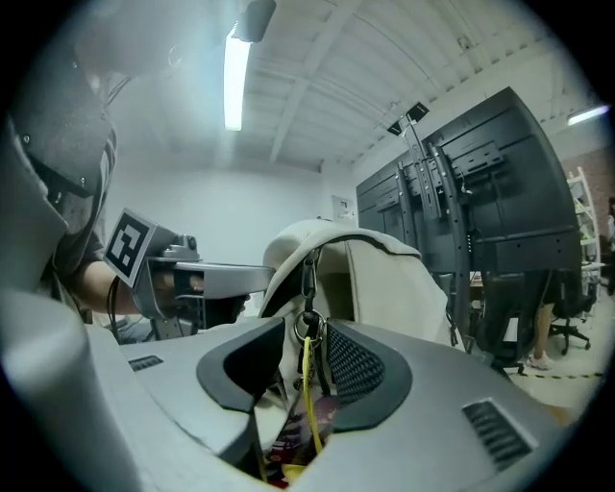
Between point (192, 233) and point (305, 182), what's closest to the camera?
point (192, 233)
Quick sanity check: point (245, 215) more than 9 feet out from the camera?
no
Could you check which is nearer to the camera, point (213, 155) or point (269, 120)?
point (269, 120)
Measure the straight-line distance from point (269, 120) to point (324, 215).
5.5 feet
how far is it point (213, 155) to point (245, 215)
3.9 feet
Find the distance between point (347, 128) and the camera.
6.0 feet
